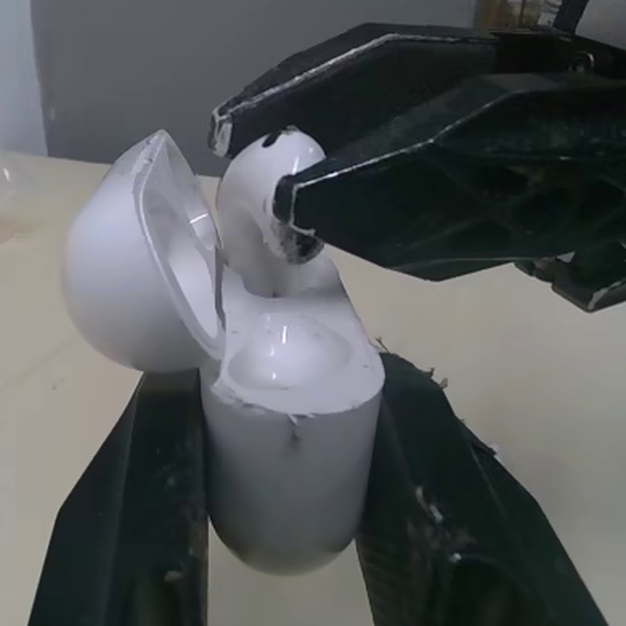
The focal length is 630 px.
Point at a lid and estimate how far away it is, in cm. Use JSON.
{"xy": [145, 256], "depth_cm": 6.4}
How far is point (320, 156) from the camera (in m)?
0.075
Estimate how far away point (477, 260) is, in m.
0.087
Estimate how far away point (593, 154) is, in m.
0.081
